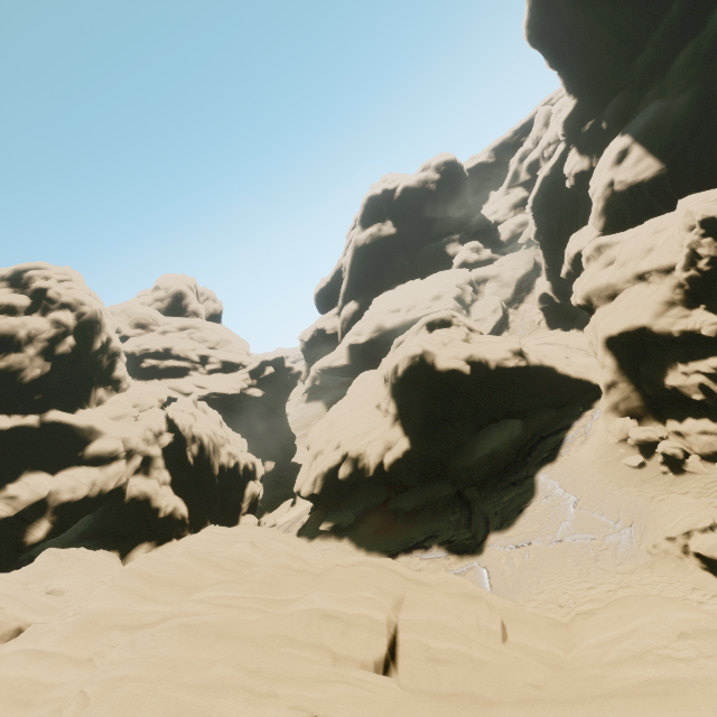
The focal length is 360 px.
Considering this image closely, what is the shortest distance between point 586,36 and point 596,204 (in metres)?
18.3

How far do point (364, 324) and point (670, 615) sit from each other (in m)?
66.5

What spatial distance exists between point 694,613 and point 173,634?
11401 millimetres

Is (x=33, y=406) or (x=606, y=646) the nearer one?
(x=606, y=646)

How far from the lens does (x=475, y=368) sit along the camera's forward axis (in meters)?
29.0

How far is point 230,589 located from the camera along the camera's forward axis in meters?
9.11

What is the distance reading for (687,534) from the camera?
49.4 ft

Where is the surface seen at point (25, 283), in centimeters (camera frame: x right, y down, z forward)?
(-3350, -749, 3603)

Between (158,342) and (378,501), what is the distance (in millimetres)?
49814

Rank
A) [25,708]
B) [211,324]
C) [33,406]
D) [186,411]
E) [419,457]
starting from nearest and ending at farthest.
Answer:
[25,708] → [419,457] → [33,406] → [186,411] → [211,324]

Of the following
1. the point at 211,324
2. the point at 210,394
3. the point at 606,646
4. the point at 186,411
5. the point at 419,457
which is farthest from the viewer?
the point at 211,324

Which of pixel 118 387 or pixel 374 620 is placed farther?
pixel 118 387

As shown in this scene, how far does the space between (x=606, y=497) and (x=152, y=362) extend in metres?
60.4

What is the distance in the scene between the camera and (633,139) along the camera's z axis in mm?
32000

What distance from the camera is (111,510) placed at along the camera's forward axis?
95.5ft

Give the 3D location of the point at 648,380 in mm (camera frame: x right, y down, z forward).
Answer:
(17507, 1321, 21672)

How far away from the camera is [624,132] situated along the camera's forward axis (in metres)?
33.7

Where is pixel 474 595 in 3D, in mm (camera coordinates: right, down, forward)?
(3186, 6511, 9852)

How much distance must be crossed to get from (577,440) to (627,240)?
15.1 meters

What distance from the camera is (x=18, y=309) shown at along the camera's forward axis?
33312mm

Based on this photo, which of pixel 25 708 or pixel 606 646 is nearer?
pixel 25 708

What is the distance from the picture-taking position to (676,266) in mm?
21266

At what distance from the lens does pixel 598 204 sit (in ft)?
116
